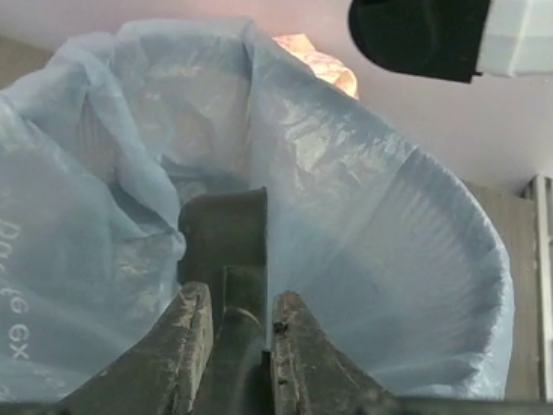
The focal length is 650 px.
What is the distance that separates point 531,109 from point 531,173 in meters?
0.100

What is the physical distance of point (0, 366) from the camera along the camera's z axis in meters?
0.271

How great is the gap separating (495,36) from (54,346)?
9.99 inches

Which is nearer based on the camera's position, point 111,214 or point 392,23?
point 392,23

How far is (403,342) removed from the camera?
341 mm

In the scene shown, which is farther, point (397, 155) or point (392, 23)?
point (397, 155)

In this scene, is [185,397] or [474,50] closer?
[185,397]

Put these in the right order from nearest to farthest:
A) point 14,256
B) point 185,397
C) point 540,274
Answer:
point 185,397
point 14,256
point 540,274

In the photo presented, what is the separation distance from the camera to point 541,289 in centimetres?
71.0

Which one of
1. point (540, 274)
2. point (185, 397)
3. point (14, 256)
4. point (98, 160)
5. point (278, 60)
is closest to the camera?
point (185, 397)

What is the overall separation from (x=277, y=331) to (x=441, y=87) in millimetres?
659

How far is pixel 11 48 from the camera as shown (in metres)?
0.742

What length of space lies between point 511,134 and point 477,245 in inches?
18.11

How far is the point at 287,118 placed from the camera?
1.174 feet

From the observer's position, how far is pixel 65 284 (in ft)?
1.081

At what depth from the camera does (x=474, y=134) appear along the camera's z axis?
0.765m

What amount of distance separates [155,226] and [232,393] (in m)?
0.291

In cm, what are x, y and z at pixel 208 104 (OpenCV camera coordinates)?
(-3.8, -5.7, 36.2)

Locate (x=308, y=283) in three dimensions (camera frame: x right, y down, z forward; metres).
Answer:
(0.018, 0.043, 0.369)

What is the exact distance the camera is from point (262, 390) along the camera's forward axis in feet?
0.327

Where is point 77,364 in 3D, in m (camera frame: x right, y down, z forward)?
(-0.098, 0.077, 0.312)

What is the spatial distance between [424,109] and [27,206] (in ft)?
1.776

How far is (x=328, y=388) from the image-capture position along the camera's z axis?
85 millimetres
